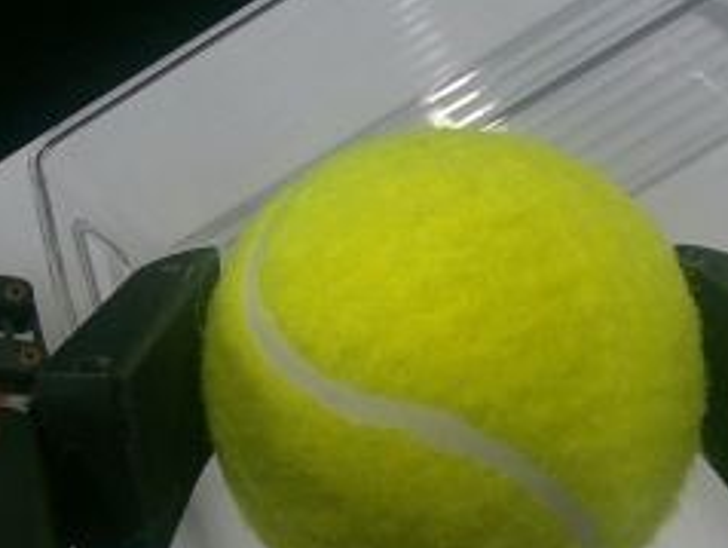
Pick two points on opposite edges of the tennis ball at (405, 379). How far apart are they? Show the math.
Real size ≈ 6.3 cm
Endpoints: (203, 379), (702, 379)
Size in the image = 702 - 203 = 499 px
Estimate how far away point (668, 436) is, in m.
0.08
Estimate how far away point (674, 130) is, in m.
0.24
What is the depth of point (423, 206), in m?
0.08
